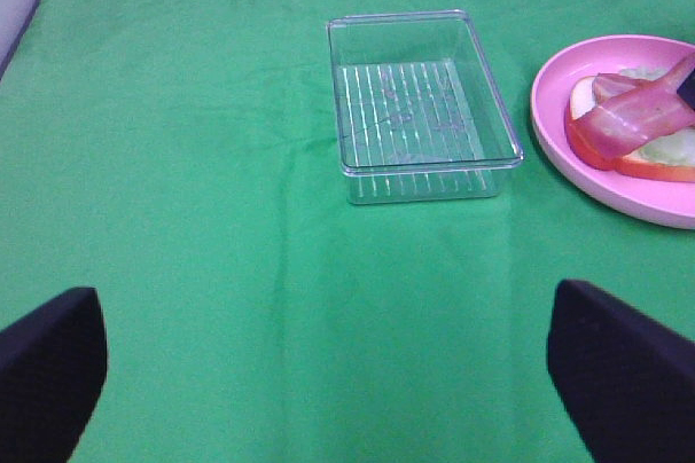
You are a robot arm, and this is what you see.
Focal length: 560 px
Give me the side offset to the plate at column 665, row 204, measured from the fingertips. [cm] Reply in plain English.

The off-center distance of the plate from the gripper centerline is 26.4 centimeters to the right.

